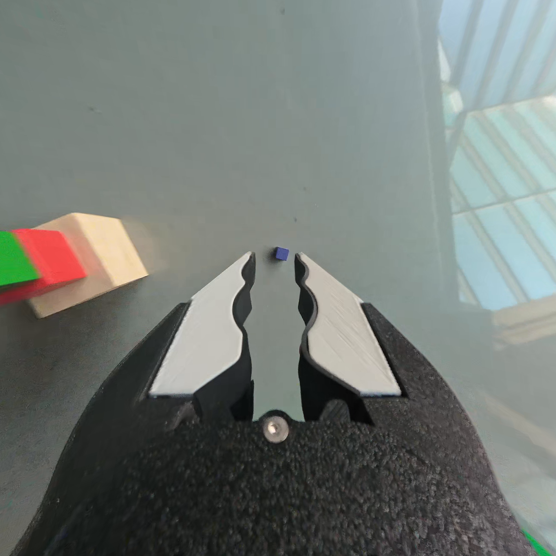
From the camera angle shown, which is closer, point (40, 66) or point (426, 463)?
point (426, 463)

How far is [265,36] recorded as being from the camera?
7.22 inches

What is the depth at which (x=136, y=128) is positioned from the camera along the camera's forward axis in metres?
0.182

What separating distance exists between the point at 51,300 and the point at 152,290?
0.065 metres

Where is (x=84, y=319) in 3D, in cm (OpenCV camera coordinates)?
(-16.6, 3.5, 20.0)

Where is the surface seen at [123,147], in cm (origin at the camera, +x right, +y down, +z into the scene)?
(-12.2, -10.3, 18.3)

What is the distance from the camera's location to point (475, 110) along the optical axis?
21.3 centimetres

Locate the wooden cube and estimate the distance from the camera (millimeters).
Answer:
(102,255), 151 millimeters

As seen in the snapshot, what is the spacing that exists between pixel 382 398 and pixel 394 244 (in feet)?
0.635

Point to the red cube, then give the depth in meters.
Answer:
(51,259), 0.126 meters

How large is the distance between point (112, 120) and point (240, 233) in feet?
0.419

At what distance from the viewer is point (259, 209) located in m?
0.204

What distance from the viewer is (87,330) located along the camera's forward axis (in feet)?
0.660

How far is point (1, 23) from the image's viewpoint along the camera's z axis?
0.531 feet

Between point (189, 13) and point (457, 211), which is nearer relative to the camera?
point (189, 13)

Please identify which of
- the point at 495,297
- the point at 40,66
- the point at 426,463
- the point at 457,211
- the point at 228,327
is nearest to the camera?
the point at 426,463

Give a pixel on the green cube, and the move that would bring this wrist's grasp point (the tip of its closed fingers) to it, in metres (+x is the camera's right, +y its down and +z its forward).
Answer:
(15, 261), offset (-0.123, 0.007, -0.044)

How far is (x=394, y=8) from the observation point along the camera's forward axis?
0.191 m

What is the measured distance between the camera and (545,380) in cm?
27.3

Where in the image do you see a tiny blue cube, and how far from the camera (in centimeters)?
(281,253), 20.1 centimeters

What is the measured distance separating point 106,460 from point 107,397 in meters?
0.016
